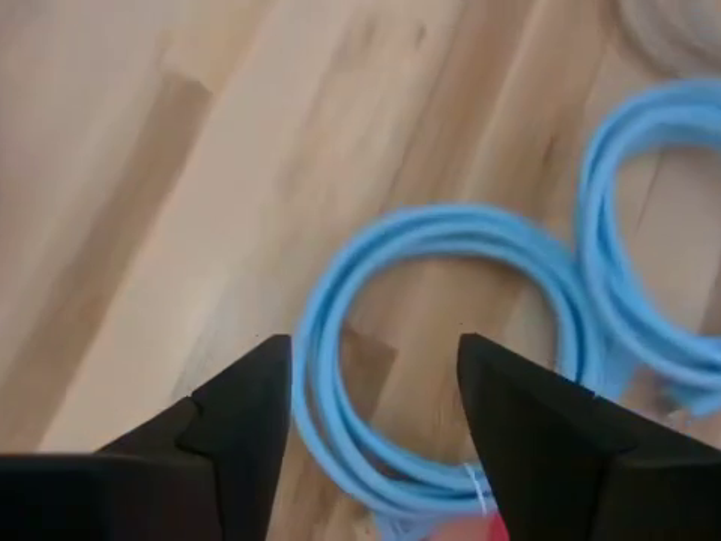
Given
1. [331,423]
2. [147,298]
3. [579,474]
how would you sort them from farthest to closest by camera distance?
[147,298]
[331,423]
[579,474]

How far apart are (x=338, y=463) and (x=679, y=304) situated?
0.181 metres

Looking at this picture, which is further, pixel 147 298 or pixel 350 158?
pixel 350 158

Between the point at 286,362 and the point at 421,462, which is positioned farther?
the point at 421,462

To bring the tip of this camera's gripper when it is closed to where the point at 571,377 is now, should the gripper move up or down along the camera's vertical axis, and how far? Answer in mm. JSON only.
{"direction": "down", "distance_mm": 27}

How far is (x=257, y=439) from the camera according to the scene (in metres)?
0.075

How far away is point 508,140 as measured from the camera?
254 mm

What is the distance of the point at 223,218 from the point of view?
0.235 m

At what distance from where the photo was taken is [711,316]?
0.244 m

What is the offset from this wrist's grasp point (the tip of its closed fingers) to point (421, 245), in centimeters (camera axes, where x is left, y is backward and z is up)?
(-2.3, -11.5, 3.1)

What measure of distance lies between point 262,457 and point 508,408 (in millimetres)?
42

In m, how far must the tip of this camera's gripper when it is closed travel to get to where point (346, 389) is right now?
0.120

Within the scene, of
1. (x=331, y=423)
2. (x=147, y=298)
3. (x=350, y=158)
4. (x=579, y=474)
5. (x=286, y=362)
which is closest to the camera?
(x=579, y=474)

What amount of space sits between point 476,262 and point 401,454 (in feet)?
0.317

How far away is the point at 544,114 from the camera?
0.846 feet

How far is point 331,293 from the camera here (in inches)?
8.46

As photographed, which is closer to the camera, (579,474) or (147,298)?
(579,474)

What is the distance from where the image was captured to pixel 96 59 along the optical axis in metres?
0.245

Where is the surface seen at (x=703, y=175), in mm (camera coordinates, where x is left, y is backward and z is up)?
(-176, -258, 49)

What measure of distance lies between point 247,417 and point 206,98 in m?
0.217

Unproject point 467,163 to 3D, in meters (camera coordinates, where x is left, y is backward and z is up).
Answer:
(-0.054, -0.250, 0.054)

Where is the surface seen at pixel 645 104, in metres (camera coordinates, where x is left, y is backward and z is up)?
(-0.132, -0.232, 0.077)

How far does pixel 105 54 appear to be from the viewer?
0.246m

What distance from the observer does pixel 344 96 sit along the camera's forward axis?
25.2 centimetres

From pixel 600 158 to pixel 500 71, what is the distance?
74 mm

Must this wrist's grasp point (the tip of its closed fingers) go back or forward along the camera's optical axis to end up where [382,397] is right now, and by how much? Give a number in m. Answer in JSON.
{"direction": "forward", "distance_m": 0.115}

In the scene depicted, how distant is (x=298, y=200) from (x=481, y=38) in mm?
133
